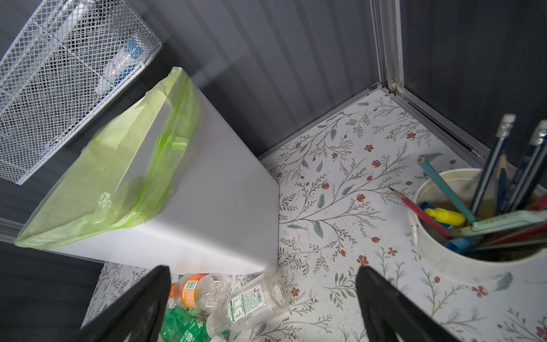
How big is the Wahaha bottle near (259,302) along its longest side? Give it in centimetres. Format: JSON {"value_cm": 16.3}
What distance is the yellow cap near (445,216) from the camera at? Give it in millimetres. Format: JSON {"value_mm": 216}
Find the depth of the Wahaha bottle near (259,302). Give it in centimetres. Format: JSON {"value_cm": 30.3}
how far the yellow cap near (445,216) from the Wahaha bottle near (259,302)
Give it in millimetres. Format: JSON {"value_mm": 273}
